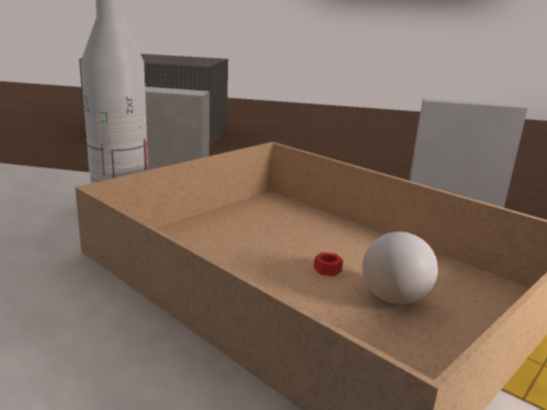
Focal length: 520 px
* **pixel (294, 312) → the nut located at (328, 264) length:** 7 inches.
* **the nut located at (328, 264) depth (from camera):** 21 inches.
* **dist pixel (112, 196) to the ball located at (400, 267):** 12 inches.
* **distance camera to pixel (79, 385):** 14 inches.
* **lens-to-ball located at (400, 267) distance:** 18 inches.
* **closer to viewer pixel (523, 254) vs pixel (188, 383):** Pixel (188, 383).
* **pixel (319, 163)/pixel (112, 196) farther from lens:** Pixel (319, 163).
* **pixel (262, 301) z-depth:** 14 inches.
